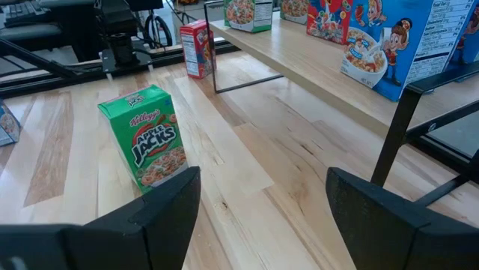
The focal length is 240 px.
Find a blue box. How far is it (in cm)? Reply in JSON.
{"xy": [9, 122], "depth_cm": 42.9}
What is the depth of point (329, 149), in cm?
37.7
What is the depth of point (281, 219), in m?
0.283
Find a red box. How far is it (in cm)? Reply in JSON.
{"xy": [197, 51], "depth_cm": 56.6}
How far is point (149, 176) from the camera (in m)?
0.312
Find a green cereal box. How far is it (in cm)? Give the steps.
Position in the image: (138, 112)
Edges: (119, 149), (177, 123)
Size in pixels = sqrt((177 - 119)^2 + (149 - 123)^2) = 64 px
Real size ≈ 7.3 cm
Distance = focal length * real size / size in pixels = 240 * 7.3 / 64 = 27.4 cm
